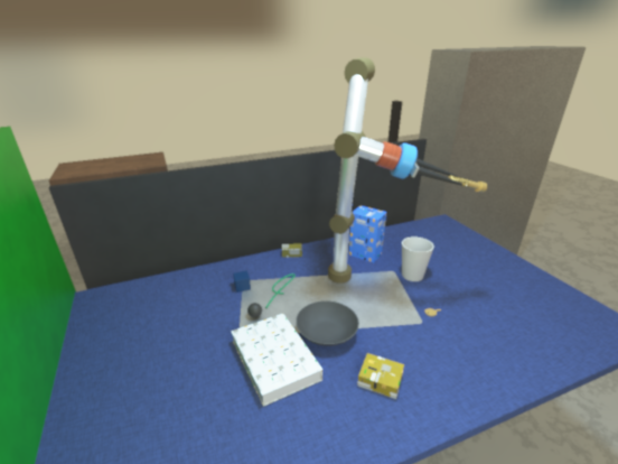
Q1. Say the depth of the box @ column 381, row 376. Use centimeters.
A1. Around 75 cm.

Q2. Can you measure the box @ column 381, row 376 to the book @ column 275, row 359 (centimeters)?
A2. Around 23 cm.

Q3. Give me the range from the camera to the cup @ column 415, row 259. Use centimeters.
A3. Around 106 cm.

Q4. please estimate depth for the book @ column 275, row 359
Use centimeters.
A4. Around 79 cm.

Q5. Depth to the bowl @ column 327, row 323, please. Use centimeters.
A5. Around 94 cm.

Q6. Compute the depth of the spot at column 467, row 111 in camera coordinates. Use centimeters.
A6. Around 193 cm.

